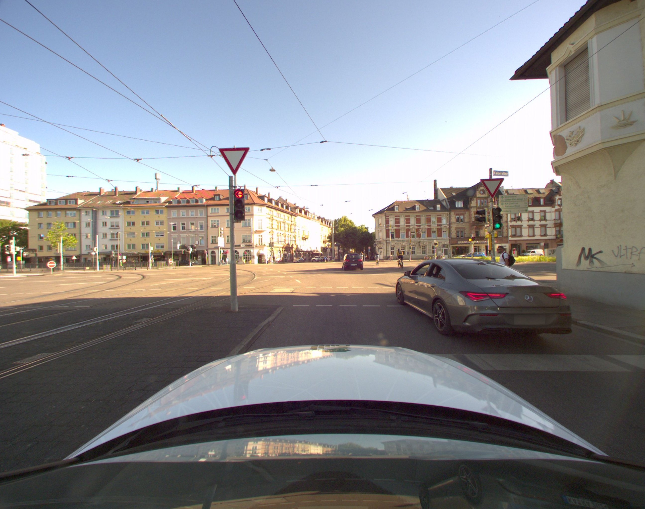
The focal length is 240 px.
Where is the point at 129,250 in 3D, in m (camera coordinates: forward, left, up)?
(58.46, 47.94, 0.57)

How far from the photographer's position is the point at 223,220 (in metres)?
58.2

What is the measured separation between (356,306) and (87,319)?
656 centimetres

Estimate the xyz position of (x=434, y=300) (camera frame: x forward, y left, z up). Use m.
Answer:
(4.95, -2.20, -0.96)

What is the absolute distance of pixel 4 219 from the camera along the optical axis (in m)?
73.1

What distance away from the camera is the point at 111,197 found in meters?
61.9

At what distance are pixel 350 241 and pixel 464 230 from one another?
2842 cm

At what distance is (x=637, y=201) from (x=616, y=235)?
2.84 ft

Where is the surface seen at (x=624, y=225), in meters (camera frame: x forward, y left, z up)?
(5.96, -7.35, 0.67)

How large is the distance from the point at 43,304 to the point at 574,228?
16651 millimetres

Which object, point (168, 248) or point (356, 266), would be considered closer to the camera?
point (356, 266)

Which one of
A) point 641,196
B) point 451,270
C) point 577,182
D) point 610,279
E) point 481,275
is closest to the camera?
point 481,275

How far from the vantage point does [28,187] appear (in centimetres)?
7900

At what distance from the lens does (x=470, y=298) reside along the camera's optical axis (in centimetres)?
380

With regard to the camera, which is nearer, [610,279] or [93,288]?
[610,279]

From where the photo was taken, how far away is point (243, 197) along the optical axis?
636 centimetres

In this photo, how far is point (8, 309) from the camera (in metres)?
7.16

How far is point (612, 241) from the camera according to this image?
6.22m

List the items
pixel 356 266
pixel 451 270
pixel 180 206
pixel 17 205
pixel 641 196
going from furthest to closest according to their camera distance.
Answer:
1. pixel 17 205
2. pixel 180 206
3. pixel 356 266
4. pixel 641 196
5. pixel 451 270

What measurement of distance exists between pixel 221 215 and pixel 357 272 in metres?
49.3

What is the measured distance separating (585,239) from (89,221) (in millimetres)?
83596

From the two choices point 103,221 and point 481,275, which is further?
point 103,221

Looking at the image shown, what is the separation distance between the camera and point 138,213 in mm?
58512
